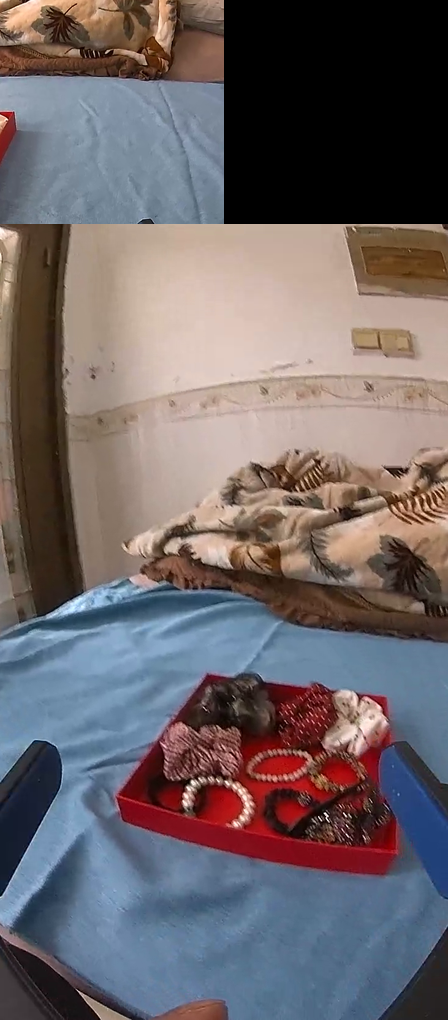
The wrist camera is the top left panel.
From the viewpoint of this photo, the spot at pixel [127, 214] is 26.1 cm away.
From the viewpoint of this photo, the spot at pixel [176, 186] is 30.9 cm away.
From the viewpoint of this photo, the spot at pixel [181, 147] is 38.9 cm away.
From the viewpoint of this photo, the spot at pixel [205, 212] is 27.0 cm away.
